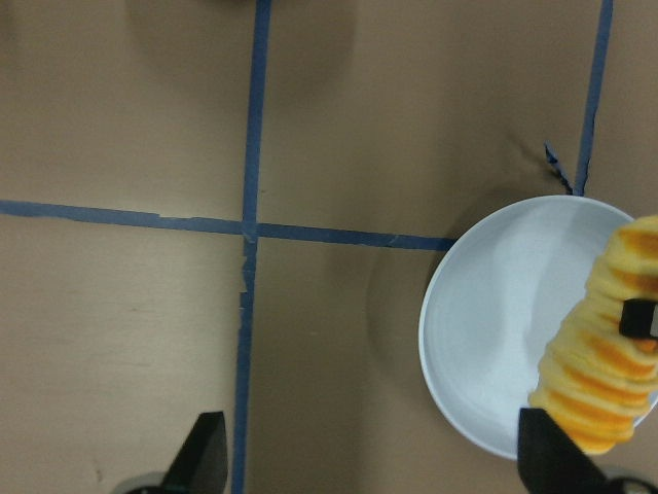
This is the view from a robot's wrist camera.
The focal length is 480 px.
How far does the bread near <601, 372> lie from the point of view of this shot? around 0.260 meters
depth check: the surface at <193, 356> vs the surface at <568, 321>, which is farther the surface at <193, 356>
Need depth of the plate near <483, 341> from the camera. around 0.365 meters
